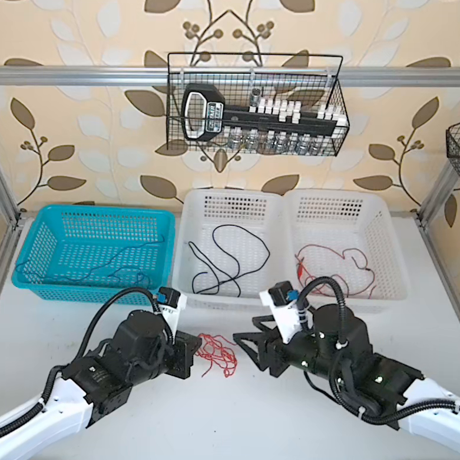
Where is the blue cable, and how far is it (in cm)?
(118, 268), 109.8 cm
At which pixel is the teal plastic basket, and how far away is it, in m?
(93, 254), 1.137 m
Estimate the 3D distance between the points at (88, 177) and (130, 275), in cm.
29.8
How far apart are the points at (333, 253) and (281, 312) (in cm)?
50.9
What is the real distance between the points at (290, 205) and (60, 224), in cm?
60.2
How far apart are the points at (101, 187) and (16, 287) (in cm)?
37.3
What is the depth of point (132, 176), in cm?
116.6
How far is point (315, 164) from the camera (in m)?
1.130
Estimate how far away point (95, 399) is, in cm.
56.2
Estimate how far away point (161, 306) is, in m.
0.717
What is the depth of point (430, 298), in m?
1.088
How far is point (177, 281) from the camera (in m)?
0.955
